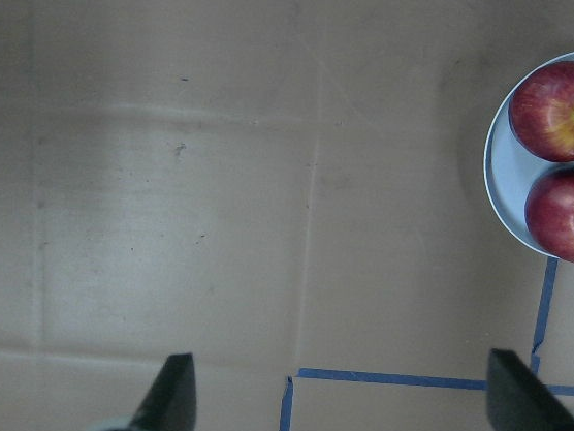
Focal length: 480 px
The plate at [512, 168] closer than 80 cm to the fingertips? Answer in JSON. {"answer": true}
